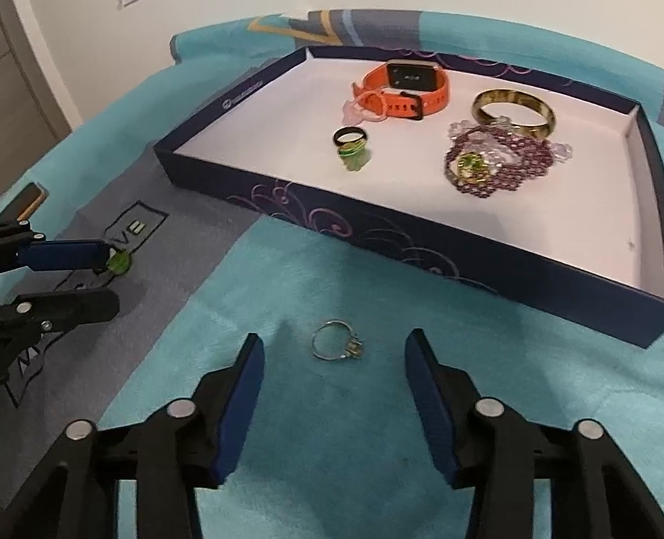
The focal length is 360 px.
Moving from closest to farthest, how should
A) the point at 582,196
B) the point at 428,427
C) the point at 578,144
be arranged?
the point at 428,427
the point at 582,196
the point at 578,144

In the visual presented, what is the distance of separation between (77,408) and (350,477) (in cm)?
13.4

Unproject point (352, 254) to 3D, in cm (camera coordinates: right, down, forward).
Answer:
(1.0, -0.7, 16.4)

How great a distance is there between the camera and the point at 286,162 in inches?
8.58

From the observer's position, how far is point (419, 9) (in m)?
0.292

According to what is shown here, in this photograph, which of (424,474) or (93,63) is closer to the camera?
(424,474)

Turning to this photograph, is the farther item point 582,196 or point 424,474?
point 582,196

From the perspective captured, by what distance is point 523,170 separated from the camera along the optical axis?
165 millimetres

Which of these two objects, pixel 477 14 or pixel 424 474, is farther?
pixel 477 14

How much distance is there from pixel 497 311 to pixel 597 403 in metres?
0.058

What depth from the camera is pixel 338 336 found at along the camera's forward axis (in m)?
0.140

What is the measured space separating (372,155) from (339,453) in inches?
6.49

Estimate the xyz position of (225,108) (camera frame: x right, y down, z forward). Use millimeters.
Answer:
(-82, -123, 246)

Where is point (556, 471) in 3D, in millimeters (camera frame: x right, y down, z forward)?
(51, 47, 60)

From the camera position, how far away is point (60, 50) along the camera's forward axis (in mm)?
765

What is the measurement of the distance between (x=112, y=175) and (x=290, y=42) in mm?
280

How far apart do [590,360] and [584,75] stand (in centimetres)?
27.4

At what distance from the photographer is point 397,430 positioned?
0.113m

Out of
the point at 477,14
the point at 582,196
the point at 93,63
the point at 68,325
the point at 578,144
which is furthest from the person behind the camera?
the point at 93,63

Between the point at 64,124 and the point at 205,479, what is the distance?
1522 millimetres

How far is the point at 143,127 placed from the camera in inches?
12.39

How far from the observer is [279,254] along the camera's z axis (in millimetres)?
173

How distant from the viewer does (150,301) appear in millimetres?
168
